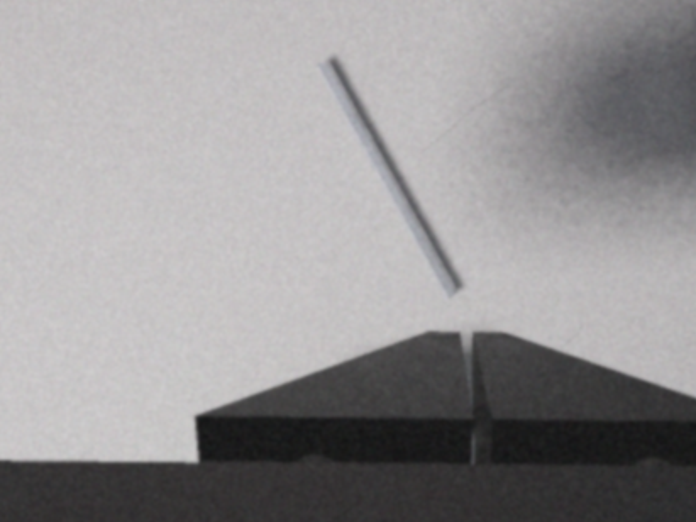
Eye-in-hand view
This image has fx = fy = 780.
How far the fingers are from the driver bit at (386,178)?
A. 30 mm B. 224 mm C. 58 mm D. 114 mm
-> C. 58 mm
In the tool frame, what's the up-or-down component of the offset to pixel (368,190) from the tool axis?
-> Up by 11 mm.
lateral delta fingertips to pixel (368,190)
A. left by 21 mm B. right by 21 mm
-> A. left by 21 mm
How far is pixel (368,190) from me, looking through this camera?
A. 182 mm B. 378 mm
-> A. 182 mm
Please report the left/right offset of pixel (556,304) from the gripper.
A. left by 23 mm B. right by 23 mm
-> B. right by 23 mm
Determine if the end effector, advanced 110 mm along its pointing direction, would still be short of pixel (556,304).
A. No B. Yes
-> A. No
